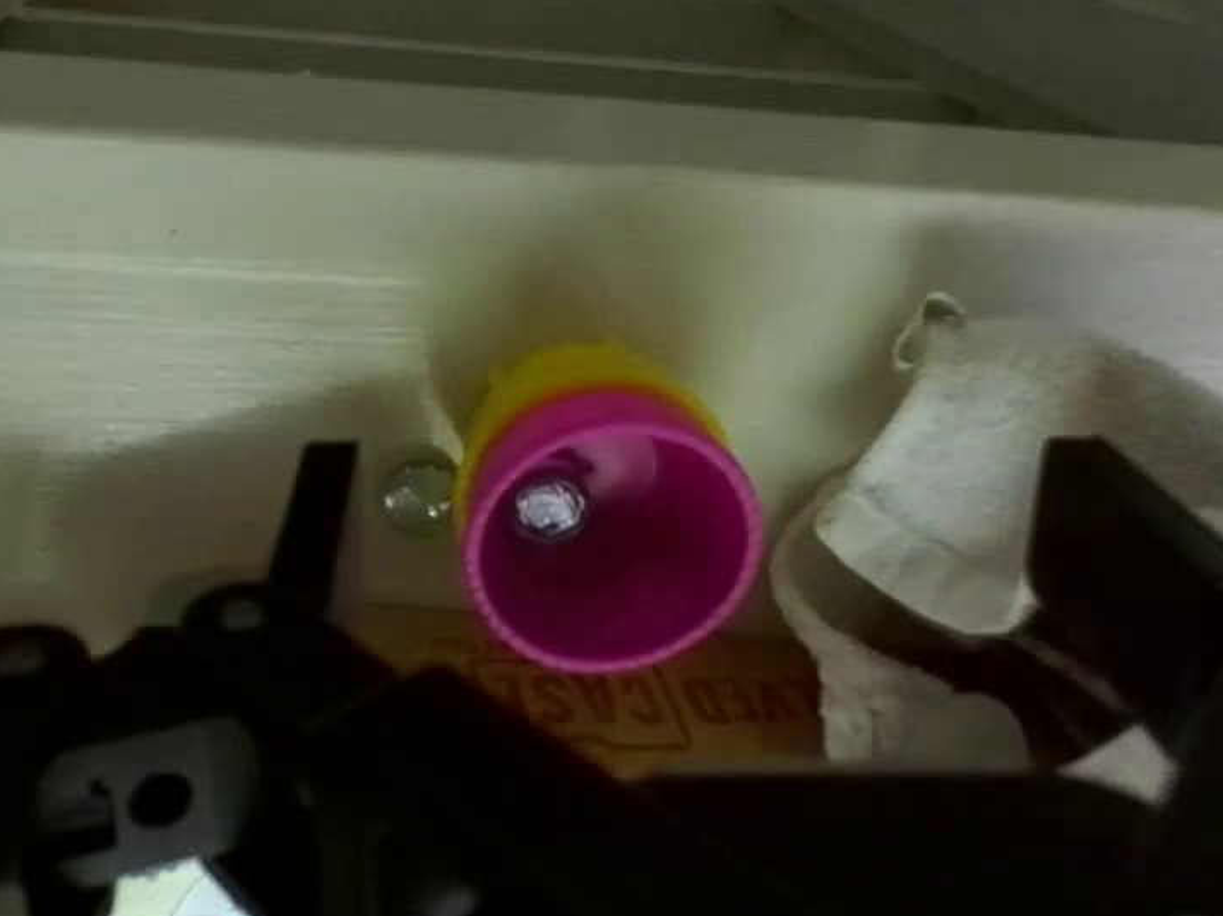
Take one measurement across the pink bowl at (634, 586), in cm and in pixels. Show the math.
Actual span ≈ 5.6 cm
Edge pixels: (503, 433), (706, 635)
Apparent span = sqrt((706 - 503)^2 + (635 - 433)^2) = 286 px
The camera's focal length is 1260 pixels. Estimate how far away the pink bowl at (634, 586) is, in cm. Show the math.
Depth = focal length * actual span / apparent span = 1260 * 5.6 / 286 = 24.7 cm
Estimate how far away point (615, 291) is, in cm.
27.7
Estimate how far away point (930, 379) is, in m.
0.265
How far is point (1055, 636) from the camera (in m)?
0.276
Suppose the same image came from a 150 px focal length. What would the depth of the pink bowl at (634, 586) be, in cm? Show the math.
Depth = focal length * actual span / apparent span = 150 * 5.6 / 286 = 2.9 cm
